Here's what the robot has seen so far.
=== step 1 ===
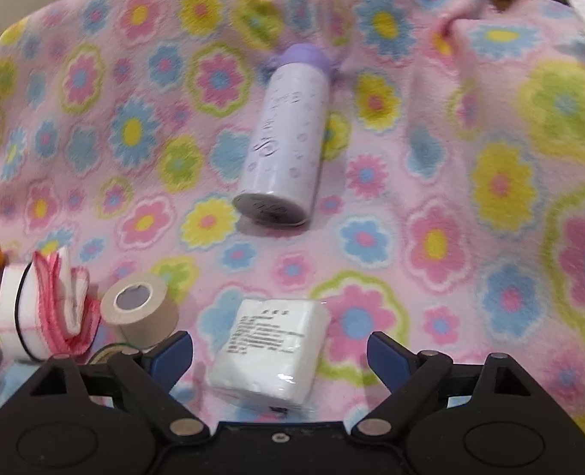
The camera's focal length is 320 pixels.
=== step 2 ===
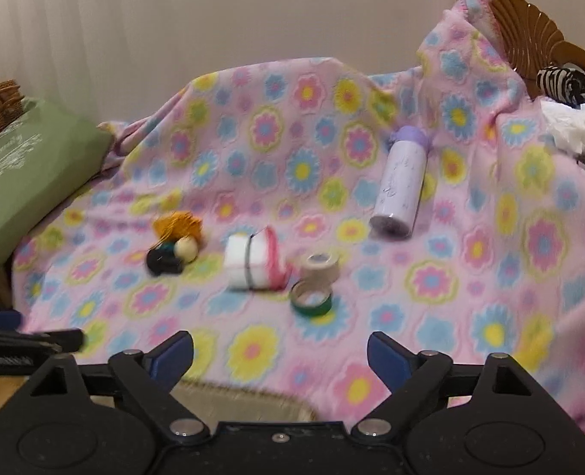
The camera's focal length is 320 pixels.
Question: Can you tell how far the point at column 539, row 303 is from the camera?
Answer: I'd say 22.3 cm.

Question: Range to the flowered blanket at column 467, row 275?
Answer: About 35.7 cm from the camera.

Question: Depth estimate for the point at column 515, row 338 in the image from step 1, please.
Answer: It's 13.8 cm away.

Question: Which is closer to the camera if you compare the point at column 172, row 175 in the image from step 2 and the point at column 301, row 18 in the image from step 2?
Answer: The point at column 301, row 18 in the image from step 2 is closest.

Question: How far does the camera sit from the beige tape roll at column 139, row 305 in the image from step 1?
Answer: Its depth is about 17.8 cm.

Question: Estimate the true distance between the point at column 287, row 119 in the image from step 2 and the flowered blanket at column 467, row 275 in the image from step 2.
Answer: About 37.6 cm, straight-line.

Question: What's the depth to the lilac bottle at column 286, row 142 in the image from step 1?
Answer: The lilac bottle at column 286, row 142 in the image from step 1 sits about 24.2 cm away.

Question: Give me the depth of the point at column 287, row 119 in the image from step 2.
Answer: I'd say 52.5 cm.

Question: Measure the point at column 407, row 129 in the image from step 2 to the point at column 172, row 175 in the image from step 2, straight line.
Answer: Roughly 44.5 cm.

